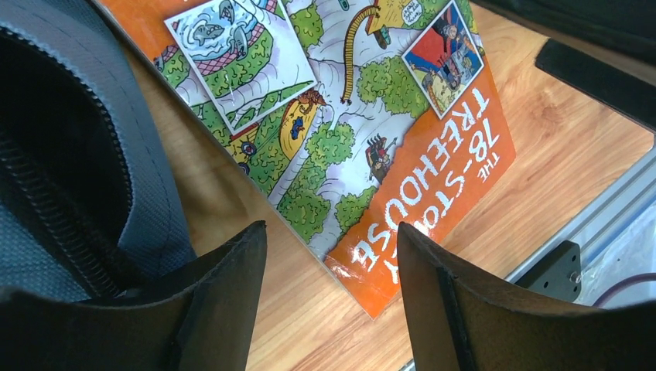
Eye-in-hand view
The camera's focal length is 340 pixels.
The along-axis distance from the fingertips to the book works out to 3 cm.
